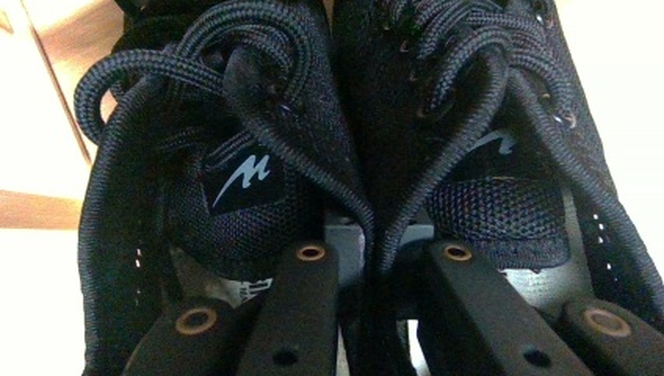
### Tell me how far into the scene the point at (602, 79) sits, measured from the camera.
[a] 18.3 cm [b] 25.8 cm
[a] 18.3 cm

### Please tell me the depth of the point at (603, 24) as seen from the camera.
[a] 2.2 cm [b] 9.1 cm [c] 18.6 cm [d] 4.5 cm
[c] 18.6 cm

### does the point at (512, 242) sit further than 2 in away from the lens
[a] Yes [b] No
[a] Yes

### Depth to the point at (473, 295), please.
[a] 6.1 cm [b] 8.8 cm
[a] 6.1 cm

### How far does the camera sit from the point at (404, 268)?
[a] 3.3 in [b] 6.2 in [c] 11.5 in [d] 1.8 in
[a] 3.3 in

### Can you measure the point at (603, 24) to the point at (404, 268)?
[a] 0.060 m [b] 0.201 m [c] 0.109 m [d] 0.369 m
[b] 0.201 m

